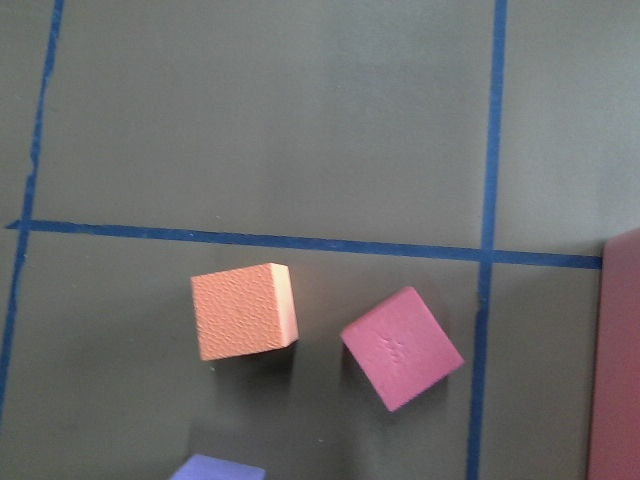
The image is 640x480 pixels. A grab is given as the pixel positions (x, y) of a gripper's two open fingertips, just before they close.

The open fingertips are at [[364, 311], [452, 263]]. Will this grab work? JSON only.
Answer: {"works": false, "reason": "finger_hits_object"}

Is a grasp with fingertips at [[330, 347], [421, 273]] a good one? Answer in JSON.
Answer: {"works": true}

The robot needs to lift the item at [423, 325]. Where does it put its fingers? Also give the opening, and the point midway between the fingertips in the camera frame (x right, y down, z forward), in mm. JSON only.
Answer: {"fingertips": [[352, 373], [444, 311]], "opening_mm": 82, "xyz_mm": [57, 77, 343]}

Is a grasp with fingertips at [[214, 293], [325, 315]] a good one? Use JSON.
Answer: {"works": false, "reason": "finger_hits_object"}

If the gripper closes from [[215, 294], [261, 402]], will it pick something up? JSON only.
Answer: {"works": false, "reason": "finger_hits_object"}

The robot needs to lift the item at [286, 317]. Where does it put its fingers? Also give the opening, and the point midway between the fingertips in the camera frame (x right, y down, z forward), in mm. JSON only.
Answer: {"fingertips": [[226, 261], [258, 360]], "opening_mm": 80, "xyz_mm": [-60, 55, 355]}

